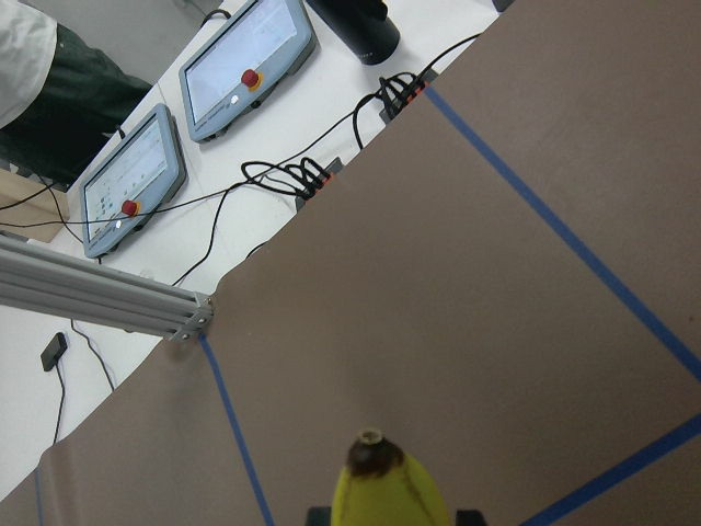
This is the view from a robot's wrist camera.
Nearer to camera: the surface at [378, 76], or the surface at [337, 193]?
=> surface at [337, 193]
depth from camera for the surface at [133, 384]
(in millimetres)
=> 694
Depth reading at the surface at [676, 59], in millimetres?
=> 413
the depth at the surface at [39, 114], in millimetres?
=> 1293
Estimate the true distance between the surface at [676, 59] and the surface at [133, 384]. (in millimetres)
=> 715
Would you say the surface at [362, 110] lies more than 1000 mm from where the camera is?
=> Nope.
